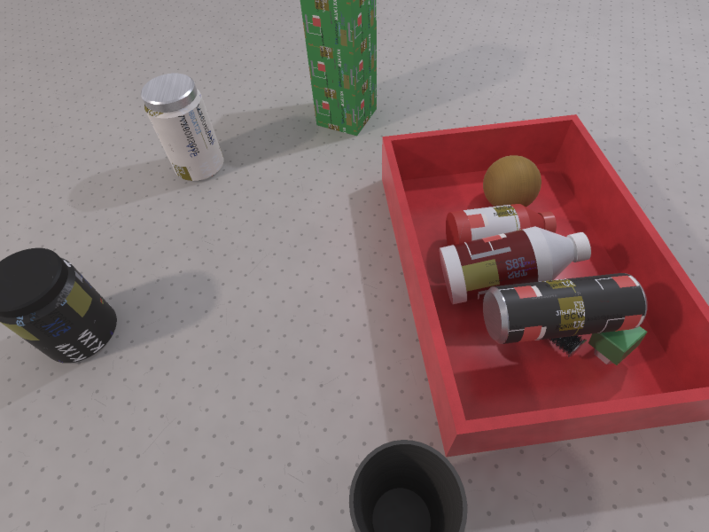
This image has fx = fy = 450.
Need the farther of the can near [564, 308] and the spot at pixel [530, 277] from the camera. Answer in a sentence.
Ranking the can near [564, 308] and the spot at pixel [530, 277] by depth, the farther comes out as the spot at pixel [530, 277].
Need the farther of the jar near [183, 126] and the bottle near [509, 261] from the camera. Answer in a sentence.
Ranking the jar near [183, 126] and the bottle near [509, 261] by depth, the farther comes out as the jar.
Need the farther of the spot at pixel [529, 376] and the spot at pixel [471, 24] from the camera. Answer in a sentence.
Ranking the spot at pixel [529, 376] and the spot at pixel [471, 24] by depth, the farther comes out as the spot at pixel [471, 24].
Need the farther of the spot at pixel [198, 150] and the spot at pixel [253, 467] from the camera. Answer in a sentence.
Ranking the spot at pixel [198, 150] and the spot at pixel [253, 467] by depth, the farther comes out as the spot at pixel [198, 150].
Need the farther of the spot at pixel [610, 214] and the spot at pixel [421, 182] from the camera. Answer in a sentence.
Ranking the spot at pixel [610, 214] and the spot at pixel [421, 182] by depth, the farther comes out as the spot at pixel [421, 182].
distance the bottle near [509, 261] and the jar near [183, 126]
Answer in a sentence.
As the crow flies, the bottle near [509, 261] to the jar near [183, 126] is 0.436 m.
